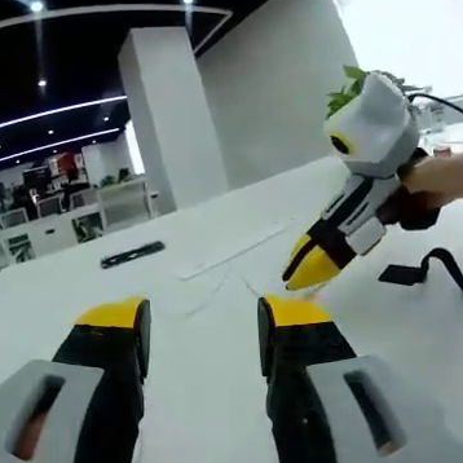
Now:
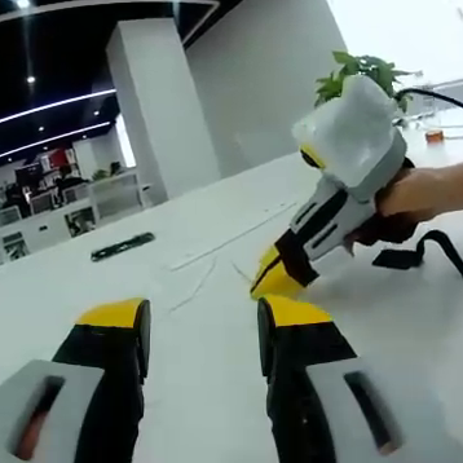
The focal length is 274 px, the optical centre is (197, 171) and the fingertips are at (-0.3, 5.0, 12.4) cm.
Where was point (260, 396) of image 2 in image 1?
[261, 398]
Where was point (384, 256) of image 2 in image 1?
[390, 272]
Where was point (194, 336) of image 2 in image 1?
[203, 345]
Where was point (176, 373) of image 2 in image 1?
[184, 378]
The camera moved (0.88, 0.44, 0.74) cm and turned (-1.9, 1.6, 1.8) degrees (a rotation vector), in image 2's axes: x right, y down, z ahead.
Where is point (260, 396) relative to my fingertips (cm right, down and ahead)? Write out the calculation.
In image 1: (261, 398)
Lens distortion: too large to triangulate
Depth by eye ≈ 13.4 cm
Right of the camera ≈ 4.2 cm
Down from the camera ≈ 15.1 cm
From the fingertips = (right, down, depth) − fingertips = (4.2, 15.1, 13.4) − (-0.3, 5.0, 12.4) = (4.5, 10.1, 1.0) cm
Would closing now pinch that exact spot? no
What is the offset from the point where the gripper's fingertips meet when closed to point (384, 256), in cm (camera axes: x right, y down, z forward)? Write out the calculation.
In image 1: (390, 272)
Lens distortion: too large to triangulate
Depth by eye ≈ 23.6 cm
Right of the camera ≈ 20.3 cm
Down from the camera ≈ 9.2 cm
From the fingertips = (right, down, depth) − fingertips = (20.3, 9.2, 23.6) − (-0.3, 5.0, 12.4) = (20.6, 4.2, 11.2) cm
Would closing now pinch that exact spot? no
